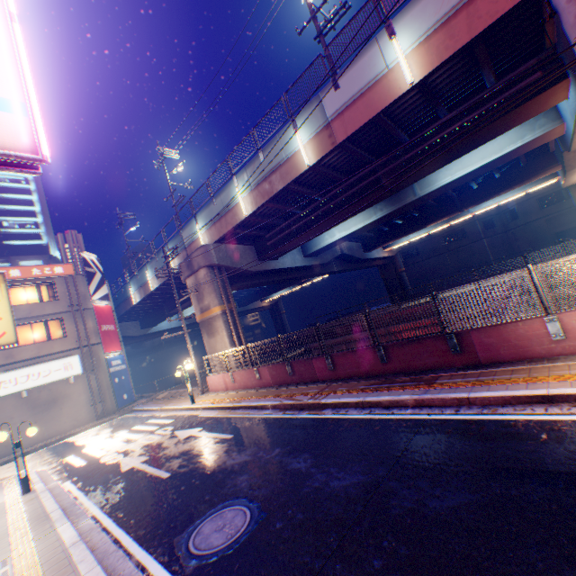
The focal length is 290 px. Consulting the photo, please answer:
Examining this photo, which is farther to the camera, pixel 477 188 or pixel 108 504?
pixel 477 188

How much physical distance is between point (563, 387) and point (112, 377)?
2765cm

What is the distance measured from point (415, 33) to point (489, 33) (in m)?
2.26

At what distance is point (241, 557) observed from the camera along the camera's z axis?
13.4 ft

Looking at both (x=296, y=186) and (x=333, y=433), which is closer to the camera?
(x=333, y=433)

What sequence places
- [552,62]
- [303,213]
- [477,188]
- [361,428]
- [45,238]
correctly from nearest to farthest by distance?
[361,428] → [552,62] → [303,213] → [477,188] → [45,238]

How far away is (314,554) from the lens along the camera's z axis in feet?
12.3

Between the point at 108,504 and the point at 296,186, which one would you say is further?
the point at 296,186

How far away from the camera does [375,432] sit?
651 centimetres

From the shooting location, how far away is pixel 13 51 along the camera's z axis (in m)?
3.81

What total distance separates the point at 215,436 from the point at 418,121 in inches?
596

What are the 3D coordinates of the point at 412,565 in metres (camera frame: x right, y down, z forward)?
(1.38, 3.07, 3.19)

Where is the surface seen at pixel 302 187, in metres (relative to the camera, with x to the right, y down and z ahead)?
(0.82, -5.55, 15.91)

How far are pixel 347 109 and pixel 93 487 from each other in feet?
52.9

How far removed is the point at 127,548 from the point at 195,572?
199 cm

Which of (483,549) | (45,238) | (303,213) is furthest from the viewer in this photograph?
(45,238)

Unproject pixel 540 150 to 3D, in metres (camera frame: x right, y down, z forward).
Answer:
(19.48, -10.59, 22.22)

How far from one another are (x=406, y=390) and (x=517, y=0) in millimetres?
11390

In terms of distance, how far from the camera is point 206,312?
65.1ft

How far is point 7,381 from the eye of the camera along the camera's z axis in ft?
63.1

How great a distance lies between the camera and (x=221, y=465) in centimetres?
733

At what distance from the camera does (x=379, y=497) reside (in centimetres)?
441

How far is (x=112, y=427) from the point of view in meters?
17.8
